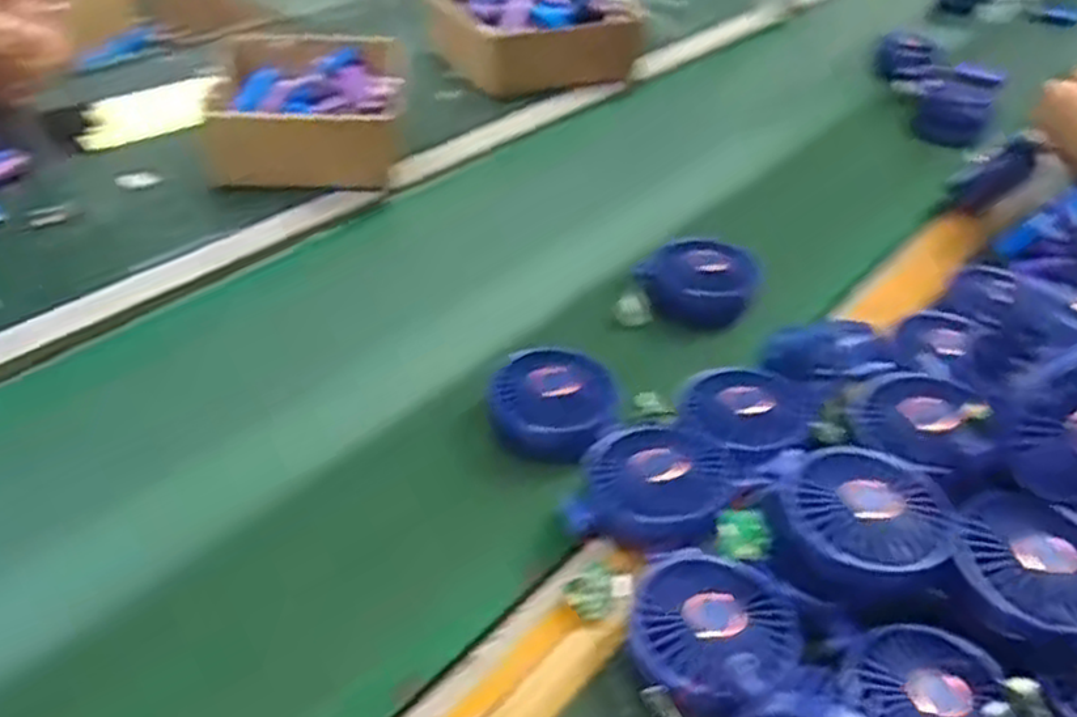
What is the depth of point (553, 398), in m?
0.643
